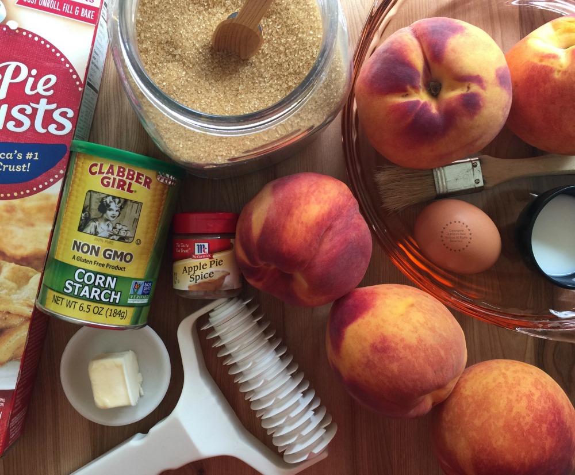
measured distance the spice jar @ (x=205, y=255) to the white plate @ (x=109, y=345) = 104 mm
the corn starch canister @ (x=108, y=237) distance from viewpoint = 325 mm
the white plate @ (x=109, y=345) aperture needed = 74 mm
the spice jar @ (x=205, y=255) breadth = 38 mm
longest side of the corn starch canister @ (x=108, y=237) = 102 mm
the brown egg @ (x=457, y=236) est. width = 44 mm
